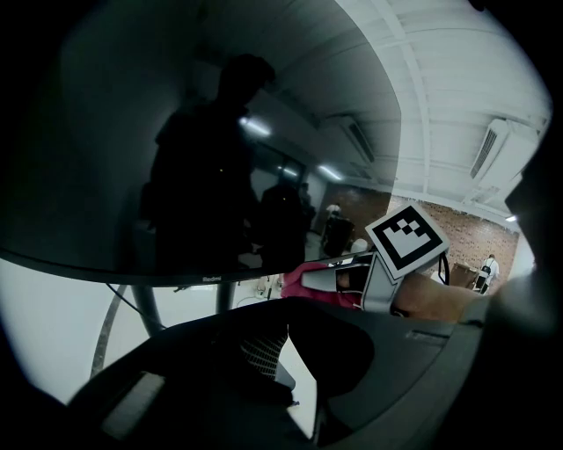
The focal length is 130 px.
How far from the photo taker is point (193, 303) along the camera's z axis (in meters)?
1.048

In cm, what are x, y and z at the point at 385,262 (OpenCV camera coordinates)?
(9.2, 3.2, 10.1)

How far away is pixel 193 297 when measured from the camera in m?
1.118

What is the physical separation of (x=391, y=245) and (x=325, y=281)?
9.4cm

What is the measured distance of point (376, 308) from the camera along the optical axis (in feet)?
0.307

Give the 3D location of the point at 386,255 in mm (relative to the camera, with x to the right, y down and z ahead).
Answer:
(96, 26, 104)

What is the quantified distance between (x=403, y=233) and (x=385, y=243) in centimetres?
2.0

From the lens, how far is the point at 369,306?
98 mm

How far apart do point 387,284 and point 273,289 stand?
5.650 ft

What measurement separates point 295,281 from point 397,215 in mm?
170

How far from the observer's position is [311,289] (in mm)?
183

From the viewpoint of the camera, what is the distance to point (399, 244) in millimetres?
101

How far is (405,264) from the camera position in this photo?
89 mm

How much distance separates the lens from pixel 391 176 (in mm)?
424

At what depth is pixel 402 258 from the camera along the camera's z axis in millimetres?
93

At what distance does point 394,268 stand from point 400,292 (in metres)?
0.024

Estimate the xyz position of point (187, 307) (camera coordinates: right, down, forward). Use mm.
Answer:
(-899, 752, 982)
